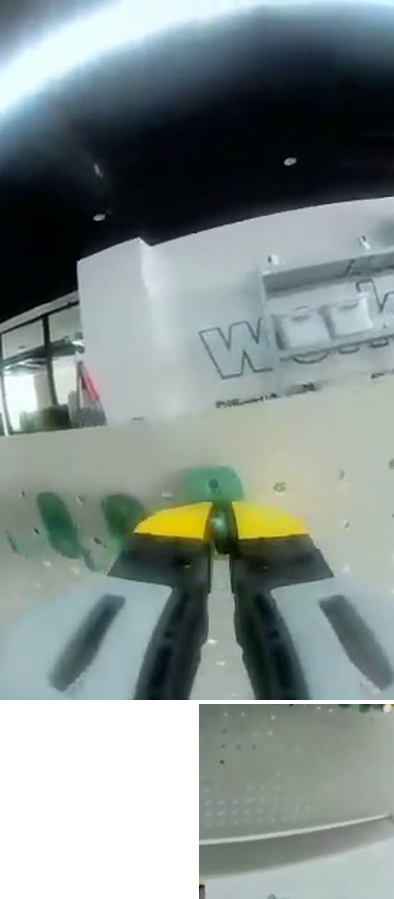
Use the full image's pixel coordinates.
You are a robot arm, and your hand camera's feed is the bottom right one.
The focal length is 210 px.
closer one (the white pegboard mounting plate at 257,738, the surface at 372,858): the white pegboard mounting plate at 257,738
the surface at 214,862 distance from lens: 37.1 centimetres
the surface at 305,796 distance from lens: 43.6 centimetres
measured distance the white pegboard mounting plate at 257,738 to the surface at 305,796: 16.4 centimetres
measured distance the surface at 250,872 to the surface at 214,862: 7.2 centimetres
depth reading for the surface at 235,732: 30.6 centimetres
